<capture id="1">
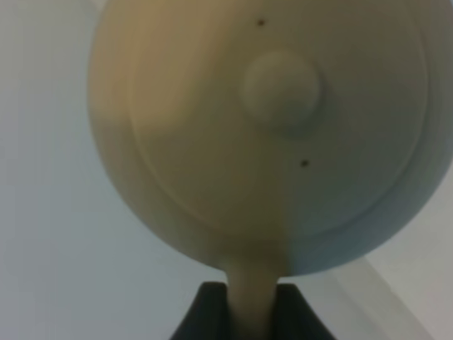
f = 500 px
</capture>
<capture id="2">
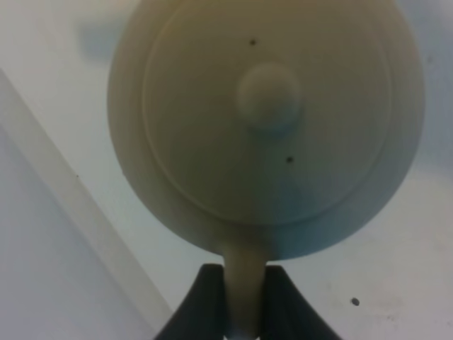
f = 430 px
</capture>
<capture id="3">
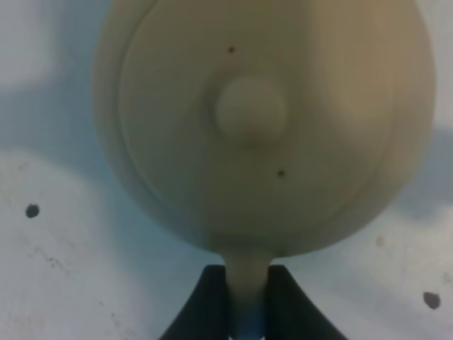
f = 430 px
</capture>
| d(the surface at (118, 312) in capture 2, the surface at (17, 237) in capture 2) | 109mm |
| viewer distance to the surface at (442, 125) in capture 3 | 140mm |
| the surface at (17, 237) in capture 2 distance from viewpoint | 328mm |
